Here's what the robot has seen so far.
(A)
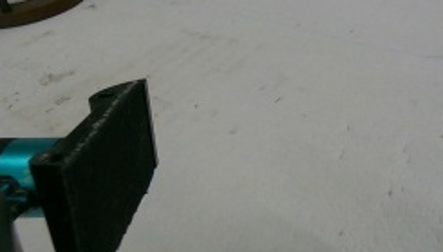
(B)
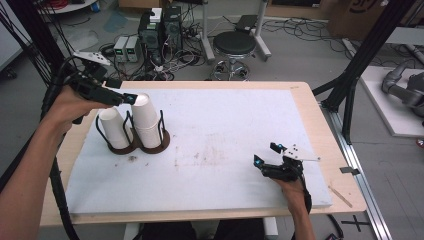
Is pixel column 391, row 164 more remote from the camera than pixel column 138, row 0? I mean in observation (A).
no
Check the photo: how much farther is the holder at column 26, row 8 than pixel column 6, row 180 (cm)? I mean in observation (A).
The difference in camera distance, the holder at column 26, row 8 minus pixel column 6, row 180, is 26 cm.
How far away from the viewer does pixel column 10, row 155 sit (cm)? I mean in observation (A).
Measured from the camera, pixel column 10, row 155 is 8 cm away.
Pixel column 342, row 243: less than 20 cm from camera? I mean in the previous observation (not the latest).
yes
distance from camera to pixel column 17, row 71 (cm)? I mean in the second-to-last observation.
The estimated depth of pixel column 17, row 71 from the camera is 28 cm.
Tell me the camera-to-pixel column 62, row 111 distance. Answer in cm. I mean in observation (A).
Seen from the camera, pixel column 62, row 111 lies at a depth of 24 cm.
